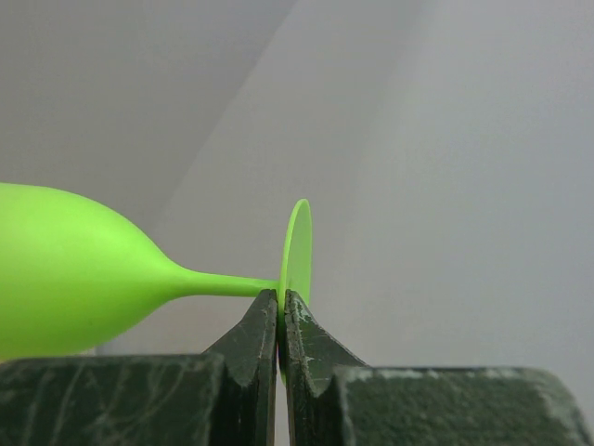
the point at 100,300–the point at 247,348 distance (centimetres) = 9
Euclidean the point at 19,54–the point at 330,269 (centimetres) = 49
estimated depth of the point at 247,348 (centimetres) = 9
